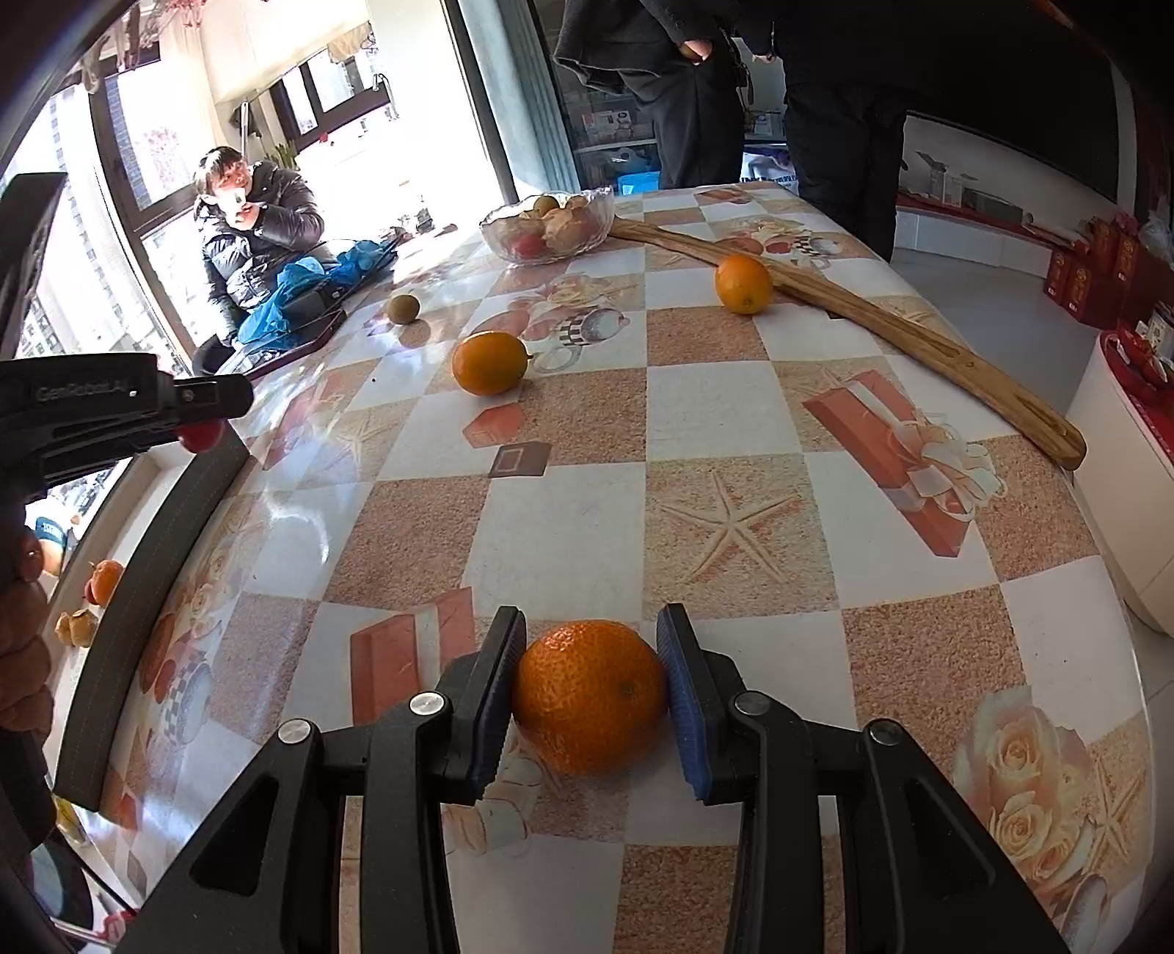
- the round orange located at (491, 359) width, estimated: 4 cm
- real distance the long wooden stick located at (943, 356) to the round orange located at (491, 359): 22 cm
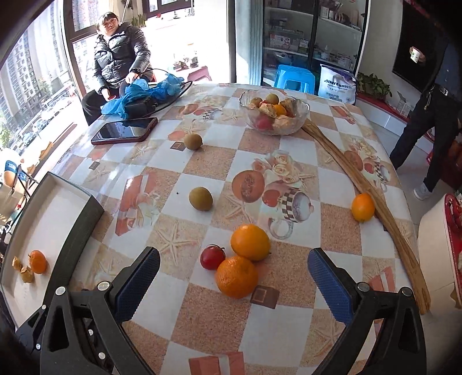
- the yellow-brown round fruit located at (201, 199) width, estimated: 3 cm
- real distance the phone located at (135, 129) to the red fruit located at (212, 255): 30 cm
